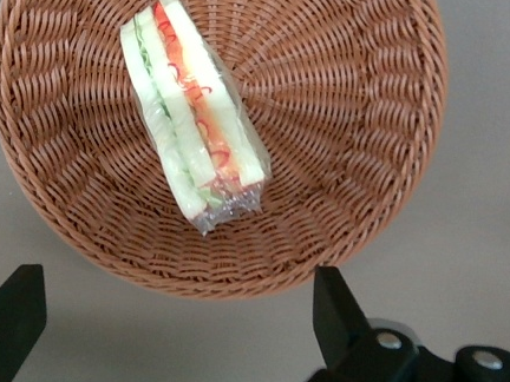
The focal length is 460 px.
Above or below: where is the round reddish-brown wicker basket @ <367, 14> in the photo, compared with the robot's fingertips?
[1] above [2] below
[1] above
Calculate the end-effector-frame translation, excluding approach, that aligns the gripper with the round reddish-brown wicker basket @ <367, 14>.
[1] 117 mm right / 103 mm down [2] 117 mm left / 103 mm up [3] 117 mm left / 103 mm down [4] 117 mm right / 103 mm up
[4] 117 mm right / 103 mm up
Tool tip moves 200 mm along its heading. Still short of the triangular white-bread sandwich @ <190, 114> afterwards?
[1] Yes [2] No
[2] No
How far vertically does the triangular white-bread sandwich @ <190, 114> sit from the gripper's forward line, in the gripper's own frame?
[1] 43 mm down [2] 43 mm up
[2] 43 mm up
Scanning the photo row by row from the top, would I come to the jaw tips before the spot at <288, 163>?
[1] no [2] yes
[1] no
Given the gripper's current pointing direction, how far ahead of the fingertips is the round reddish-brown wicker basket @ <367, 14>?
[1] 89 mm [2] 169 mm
[2] 169 mm
